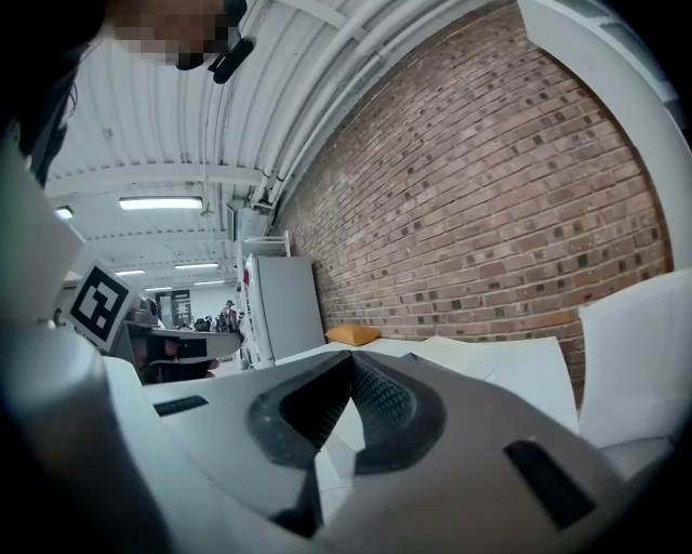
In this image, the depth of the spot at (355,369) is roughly 96 mm.
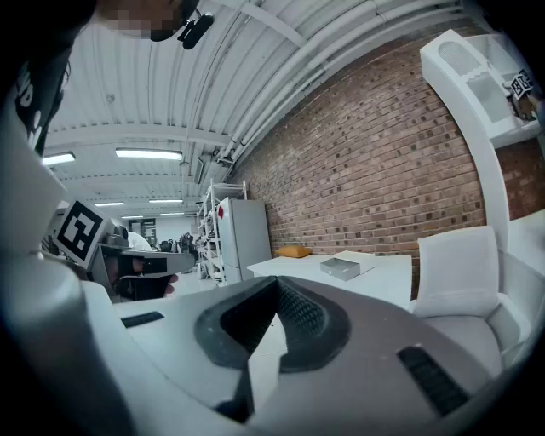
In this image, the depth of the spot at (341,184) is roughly 1031 mm.
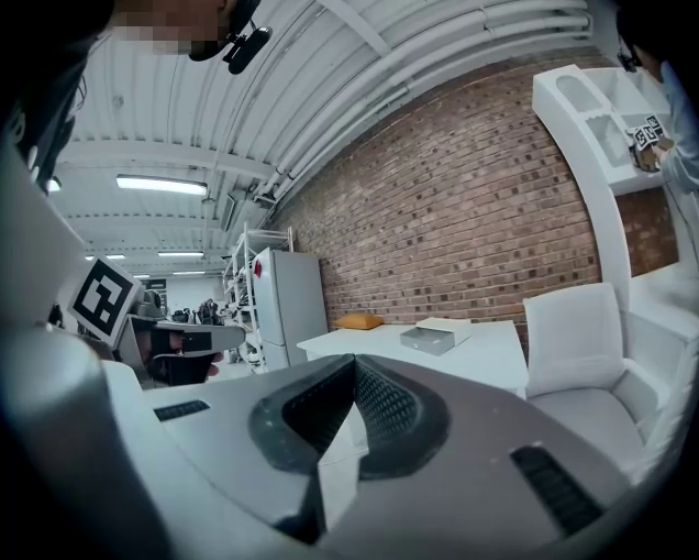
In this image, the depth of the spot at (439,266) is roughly 994 mm.
